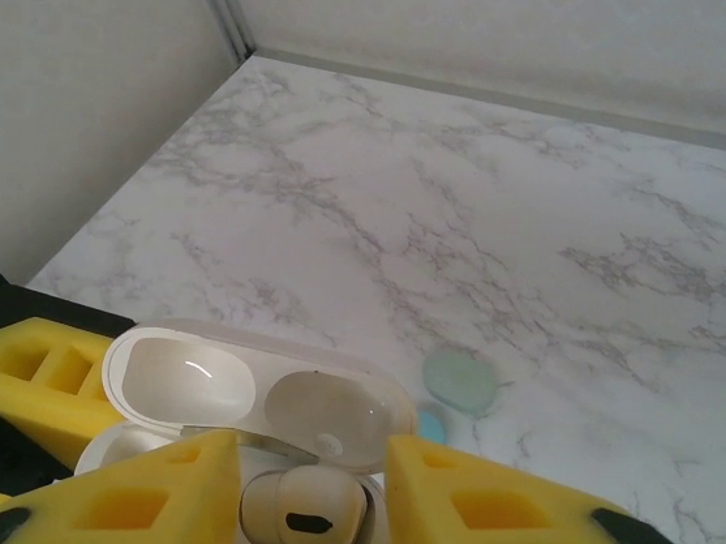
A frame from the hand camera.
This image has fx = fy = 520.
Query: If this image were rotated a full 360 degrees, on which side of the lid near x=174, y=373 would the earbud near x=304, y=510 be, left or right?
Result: Right.
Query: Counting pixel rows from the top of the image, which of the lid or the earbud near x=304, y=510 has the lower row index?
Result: The lid.
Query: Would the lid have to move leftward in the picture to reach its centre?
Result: No.
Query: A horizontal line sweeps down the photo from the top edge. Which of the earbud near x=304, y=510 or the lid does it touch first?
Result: The lid.
